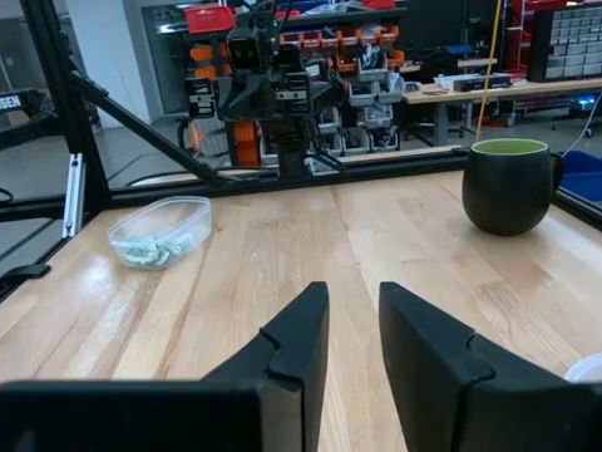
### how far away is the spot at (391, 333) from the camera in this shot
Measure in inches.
3.6 in.

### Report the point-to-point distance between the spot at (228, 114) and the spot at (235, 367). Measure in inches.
19.0 in.

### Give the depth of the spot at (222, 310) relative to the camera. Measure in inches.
16.3 in.

